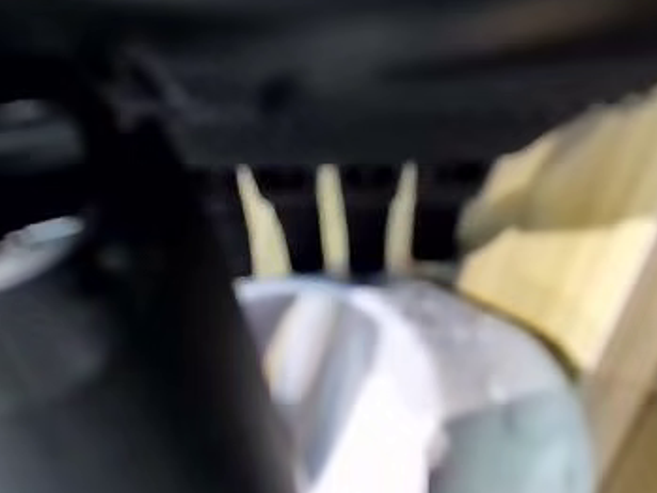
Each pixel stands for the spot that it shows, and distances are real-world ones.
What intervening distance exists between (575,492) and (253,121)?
0.093 m

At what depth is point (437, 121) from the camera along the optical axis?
0.064 metres

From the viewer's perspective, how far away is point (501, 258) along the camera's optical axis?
14.1 centimetres

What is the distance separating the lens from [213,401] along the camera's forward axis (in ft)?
0.216

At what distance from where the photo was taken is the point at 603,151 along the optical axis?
0.119 meters

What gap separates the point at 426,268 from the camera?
151mm

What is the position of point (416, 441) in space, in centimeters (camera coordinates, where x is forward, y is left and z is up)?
(10.3, -1.6, -3.7)

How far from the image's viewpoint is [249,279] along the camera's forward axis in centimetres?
13.8

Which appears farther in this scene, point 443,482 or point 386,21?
point 443,482

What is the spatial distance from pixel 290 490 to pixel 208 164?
4.7 cm

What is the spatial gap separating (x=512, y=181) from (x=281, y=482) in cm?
9.7

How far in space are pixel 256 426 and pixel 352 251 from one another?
77 mm

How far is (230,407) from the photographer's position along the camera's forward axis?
6.8cm

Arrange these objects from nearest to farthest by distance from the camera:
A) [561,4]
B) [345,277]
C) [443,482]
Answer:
[561,4] < [443,482] < [345,277]

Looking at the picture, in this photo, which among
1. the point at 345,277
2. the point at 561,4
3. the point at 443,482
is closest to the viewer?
the point at 561,4

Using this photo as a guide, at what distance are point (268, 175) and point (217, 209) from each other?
1.3 cm

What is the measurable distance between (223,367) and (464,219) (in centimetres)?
8.8

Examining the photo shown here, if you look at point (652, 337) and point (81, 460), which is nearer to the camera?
point (81, 460)

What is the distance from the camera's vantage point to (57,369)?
5.5 centimetres

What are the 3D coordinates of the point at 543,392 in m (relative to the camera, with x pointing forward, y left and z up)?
(0.108, -0.042, -0.029)

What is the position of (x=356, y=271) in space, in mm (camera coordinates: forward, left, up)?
(149, -7, -7)

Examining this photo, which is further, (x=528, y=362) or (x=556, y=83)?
(x=528, y=362)

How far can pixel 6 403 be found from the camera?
0.055 meters
